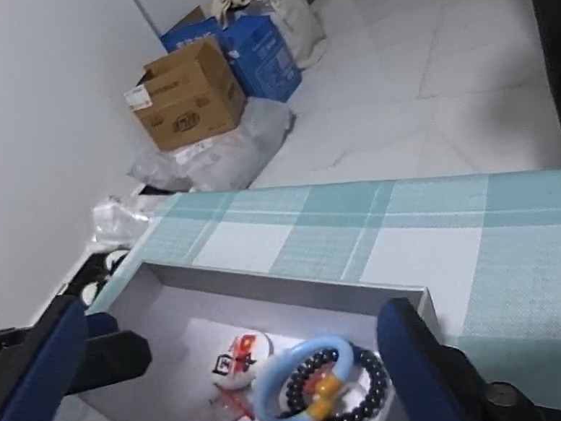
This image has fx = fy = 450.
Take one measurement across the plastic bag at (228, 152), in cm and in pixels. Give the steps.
Actual size: about 42.9 cm
Opposite edges: (159, 188), (293, 119)
Apparent size = sqrt((293 - 159)^2 + (188 - 119)^2) = 151 px
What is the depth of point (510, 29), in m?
1.140
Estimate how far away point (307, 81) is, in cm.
150.8
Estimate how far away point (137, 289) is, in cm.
27.2
